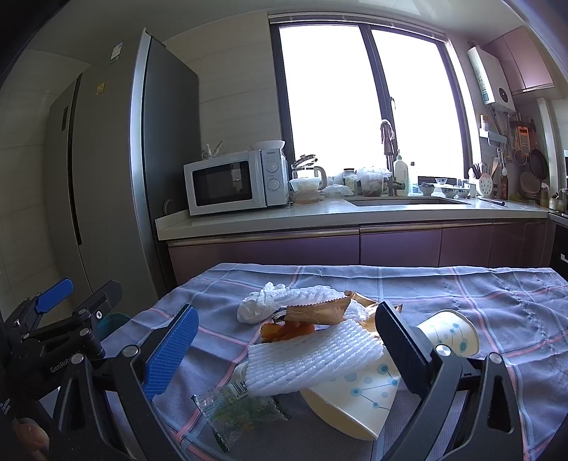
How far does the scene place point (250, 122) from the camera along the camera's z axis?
1149mm

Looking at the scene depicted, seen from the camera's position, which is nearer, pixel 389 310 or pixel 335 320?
pixel 389 310

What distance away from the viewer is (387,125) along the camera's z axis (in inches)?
34.31

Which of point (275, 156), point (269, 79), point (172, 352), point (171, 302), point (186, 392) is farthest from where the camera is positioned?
point (269, 79)

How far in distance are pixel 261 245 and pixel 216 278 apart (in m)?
0.288

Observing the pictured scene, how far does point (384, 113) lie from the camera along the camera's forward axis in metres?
1.152

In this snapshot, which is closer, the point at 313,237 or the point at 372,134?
the point at 313,237

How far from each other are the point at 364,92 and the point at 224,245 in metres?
1.325

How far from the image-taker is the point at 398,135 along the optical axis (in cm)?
120.2

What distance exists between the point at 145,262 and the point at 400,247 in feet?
3.098

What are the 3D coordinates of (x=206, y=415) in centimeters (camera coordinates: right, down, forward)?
(-6.8, 14.6, 13.5)

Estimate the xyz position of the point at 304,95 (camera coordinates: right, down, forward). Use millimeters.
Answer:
(126, -979, 1169)

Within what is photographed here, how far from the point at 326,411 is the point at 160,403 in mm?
178

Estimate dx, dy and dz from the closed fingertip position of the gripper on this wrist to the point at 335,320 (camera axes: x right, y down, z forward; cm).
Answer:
(4.9, 4.0, 7.8)

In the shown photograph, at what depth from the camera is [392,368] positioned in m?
0.155

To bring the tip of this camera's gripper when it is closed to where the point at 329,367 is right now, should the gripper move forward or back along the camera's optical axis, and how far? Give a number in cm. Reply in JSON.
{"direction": "forward", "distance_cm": 2.3}

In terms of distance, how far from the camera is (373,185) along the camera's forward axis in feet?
3.641

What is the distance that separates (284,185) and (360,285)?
61.7 cm

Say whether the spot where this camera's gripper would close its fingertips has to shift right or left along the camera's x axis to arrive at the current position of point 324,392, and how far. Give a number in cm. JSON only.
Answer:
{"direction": "right", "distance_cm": 3.1}

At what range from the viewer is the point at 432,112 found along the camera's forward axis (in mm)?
1109

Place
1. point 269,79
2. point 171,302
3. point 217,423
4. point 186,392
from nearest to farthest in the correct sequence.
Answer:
point 217,423
point 186,392
point 171,302
point 269,79

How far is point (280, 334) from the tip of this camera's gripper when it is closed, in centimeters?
15.2

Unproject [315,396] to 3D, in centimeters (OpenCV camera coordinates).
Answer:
(2.5, 12.8, 15.0)

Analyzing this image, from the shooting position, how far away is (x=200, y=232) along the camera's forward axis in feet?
2.446

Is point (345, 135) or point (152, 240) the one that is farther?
point (345, 135)

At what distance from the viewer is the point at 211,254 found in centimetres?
76.5

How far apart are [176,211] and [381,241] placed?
2.914 feet
